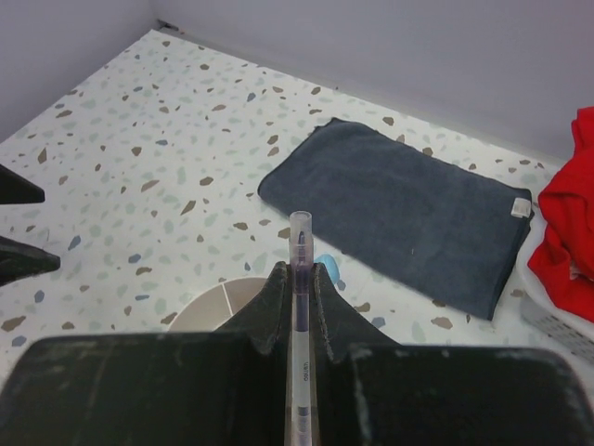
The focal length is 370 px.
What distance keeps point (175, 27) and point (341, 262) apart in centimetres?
60.3

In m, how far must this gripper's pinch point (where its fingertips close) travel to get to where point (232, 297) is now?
0.178

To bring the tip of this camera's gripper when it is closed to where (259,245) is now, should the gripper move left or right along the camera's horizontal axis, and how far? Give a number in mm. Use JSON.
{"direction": "left", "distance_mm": 52}

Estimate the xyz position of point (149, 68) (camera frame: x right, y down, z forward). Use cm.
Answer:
(-27.0, -28.0, 63.4)

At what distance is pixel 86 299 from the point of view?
16.31 inches

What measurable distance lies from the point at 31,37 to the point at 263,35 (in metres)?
0.363

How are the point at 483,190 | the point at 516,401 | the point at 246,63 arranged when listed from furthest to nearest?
1. the point at 246,63
2. the point at 483,190
3. the point at 516,401

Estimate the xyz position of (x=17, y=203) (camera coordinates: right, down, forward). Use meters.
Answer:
(-0.255, -0.023, 0.320)

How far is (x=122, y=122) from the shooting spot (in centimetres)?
56.7

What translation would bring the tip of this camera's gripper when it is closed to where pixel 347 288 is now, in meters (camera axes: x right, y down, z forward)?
(0.049, 0.047, 0.250)

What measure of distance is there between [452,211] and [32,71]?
67.9 centimetres

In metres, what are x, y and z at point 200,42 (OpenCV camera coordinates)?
(-0.195, -0.348, 0.676)

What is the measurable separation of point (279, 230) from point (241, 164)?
0.398 ft

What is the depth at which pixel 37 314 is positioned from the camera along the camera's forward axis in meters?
0.409

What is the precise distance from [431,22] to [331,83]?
0.181 metres

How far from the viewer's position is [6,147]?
1.829ft

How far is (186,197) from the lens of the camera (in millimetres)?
480

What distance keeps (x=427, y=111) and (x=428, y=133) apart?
44mm

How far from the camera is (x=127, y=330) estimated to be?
0.392m

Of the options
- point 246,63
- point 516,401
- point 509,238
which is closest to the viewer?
point 516,401

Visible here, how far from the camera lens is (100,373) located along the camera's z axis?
32 mm

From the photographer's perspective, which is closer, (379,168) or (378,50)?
(379,168)

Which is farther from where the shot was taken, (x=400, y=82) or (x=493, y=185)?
(x=400, y=82)

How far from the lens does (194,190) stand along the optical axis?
485 mm

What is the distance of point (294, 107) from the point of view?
554 mm

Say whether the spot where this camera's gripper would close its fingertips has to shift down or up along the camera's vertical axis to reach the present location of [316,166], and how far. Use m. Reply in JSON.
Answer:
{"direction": "up", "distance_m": 0.098}

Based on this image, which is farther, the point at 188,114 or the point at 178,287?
the point at 188,114
